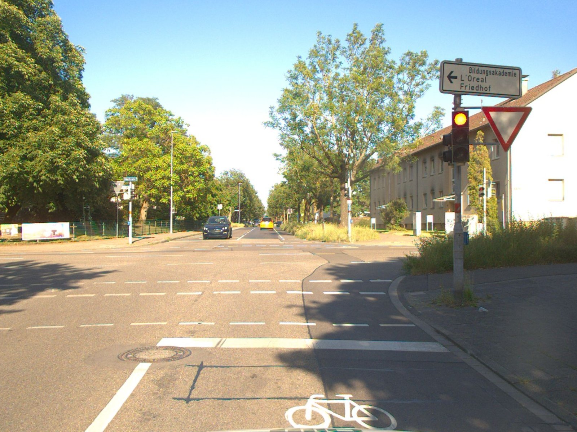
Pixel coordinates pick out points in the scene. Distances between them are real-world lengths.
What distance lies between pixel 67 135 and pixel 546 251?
25.3m

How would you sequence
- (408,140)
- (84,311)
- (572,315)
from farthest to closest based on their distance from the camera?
1. (408,140)
2. (84,311)
3. (572,315)

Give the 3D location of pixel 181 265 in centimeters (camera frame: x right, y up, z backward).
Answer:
(-323, -144, -1763)

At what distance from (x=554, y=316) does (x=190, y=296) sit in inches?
244

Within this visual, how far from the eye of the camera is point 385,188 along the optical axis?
214 feet

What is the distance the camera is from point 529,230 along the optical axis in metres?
15.8

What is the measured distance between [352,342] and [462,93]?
4.81 metres

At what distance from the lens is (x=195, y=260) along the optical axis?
65.2 feet

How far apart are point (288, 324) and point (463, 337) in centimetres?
230

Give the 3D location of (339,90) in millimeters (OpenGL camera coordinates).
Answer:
(2963, 7025, -34096)

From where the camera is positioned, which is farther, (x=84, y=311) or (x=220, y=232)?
(x=220, y=232)

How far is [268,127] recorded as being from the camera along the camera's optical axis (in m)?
38.8

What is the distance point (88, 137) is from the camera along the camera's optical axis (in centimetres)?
3061

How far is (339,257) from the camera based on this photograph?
20.3 meters

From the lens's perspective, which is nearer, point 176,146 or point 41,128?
point 41,128

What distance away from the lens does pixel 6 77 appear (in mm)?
29757

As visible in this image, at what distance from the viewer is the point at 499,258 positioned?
562 inches

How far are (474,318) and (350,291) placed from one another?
10.9 feet

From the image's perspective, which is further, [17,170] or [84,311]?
[17,170]

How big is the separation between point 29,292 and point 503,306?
902 centimetres

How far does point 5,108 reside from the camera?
29.1 m

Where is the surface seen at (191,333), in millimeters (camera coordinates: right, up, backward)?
(-1219, -1420, -7344)

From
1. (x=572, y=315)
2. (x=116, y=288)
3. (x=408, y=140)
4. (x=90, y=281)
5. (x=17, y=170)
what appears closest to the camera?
(x=572, y=315)
